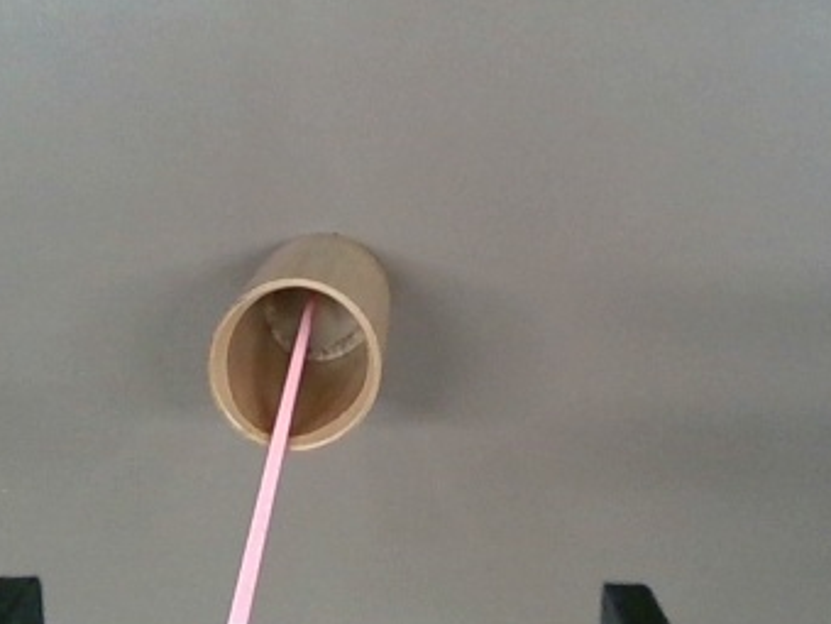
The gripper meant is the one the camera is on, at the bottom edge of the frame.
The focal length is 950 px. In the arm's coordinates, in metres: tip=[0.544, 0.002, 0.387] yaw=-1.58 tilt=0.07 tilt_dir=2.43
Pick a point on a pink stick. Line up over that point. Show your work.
Pink stick: at (304, 329)
Where the gripper would land: (398, 249)
Gap right in the picture ≈ -0.047 m
Gap up in the picture ≈ -0.030 m
Picture right, in the arm's axes = (cos(yaw), sin(yaw)) = (cos(-1.58), sin(-1.58)) = (-0.009, -1.000)
Picture up, in the arm's axes = (-sin(yaw), cos(yaw)) = (1.000, -0.009)
Move = gap right × picture right + gap up × picture up = -0.047 × (-0.009, -1.000) + (-0.030) × (1.000, -0.009) = (-0.030, 0.047) m
Goal = tip + move = (0.544, 0.002) + (-0.030, 0.047) = (0.514, 0.049) m
Distance to move = √((-0.030)² + 0.047²) = 0.056 m
Already lined up (within 0.02 m)? 0.056 ≥ 0.02, so no
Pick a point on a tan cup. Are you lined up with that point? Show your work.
Tan cup: at (255, 338)
Where the gripper would land: (398, 249)
Gap right in the picture ≈ -0.075 m
Gap up in the picture ≈ -0.039 m
Picture right, in the arm's axes = (cos(yaw), sin(yaw)) = (cos(-1.58), sin(-1.58)) = (-0.009, -1.000)
Picture up, in the arm's axes = (-sin(yaw), cos(yaw)) = (1.000, -0.009)
Move = gap right × picture right + gap up × picture up = -0.075 × (-0.009, -1.000) + (-0.039) × (1.000, -0.009) = (-0.038, 0.075) m
Goal = tip + move = (0.544, 0.002) + (-0.038, 0.075) = (0.506, 0.077) m
Distance to move = √((-0.038)² + 0.075²) = 0.084 m
Lined up (within 0.02 m)? 0.084 ≥ 0.02, so no
